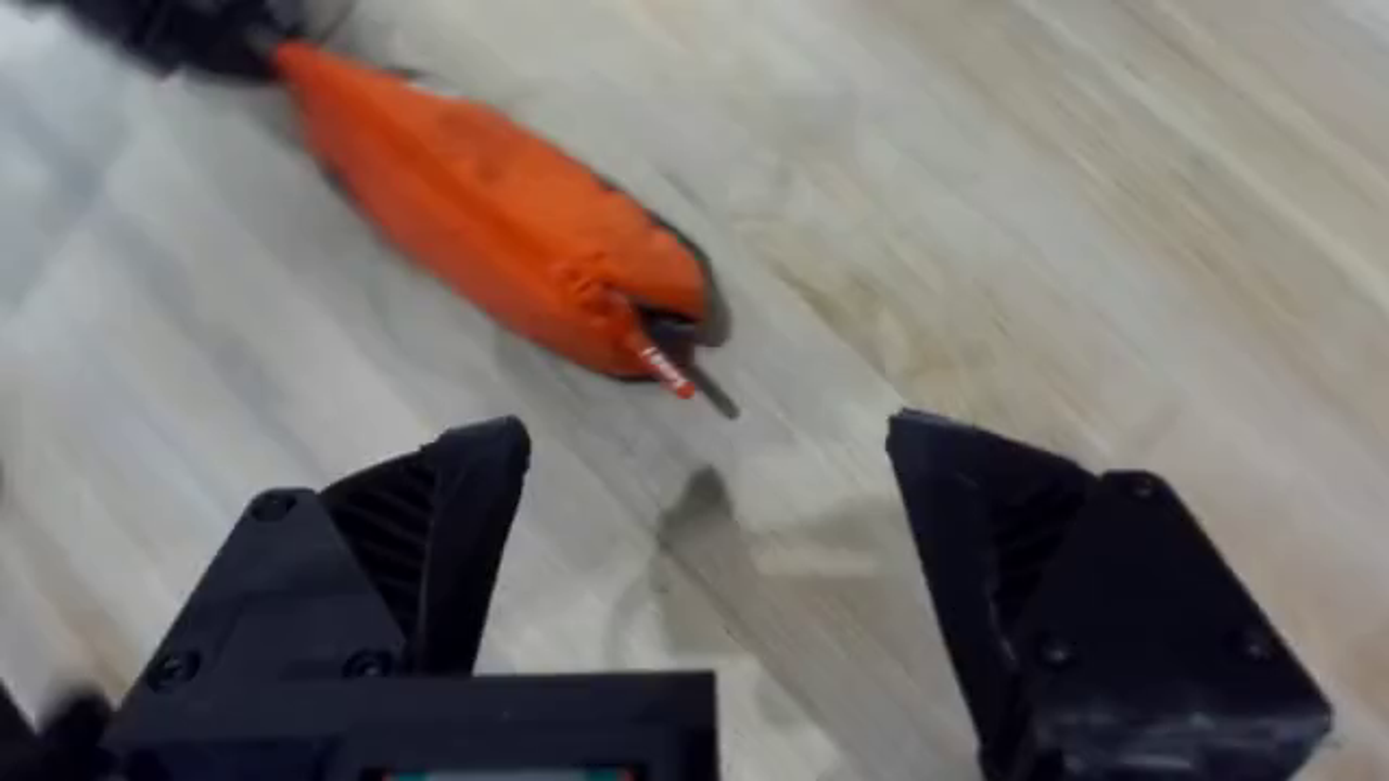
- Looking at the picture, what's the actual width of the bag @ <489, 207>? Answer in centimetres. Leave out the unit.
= 8.1
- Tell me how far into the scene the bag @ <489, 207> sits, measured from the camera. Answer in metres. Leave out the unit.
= 0.326
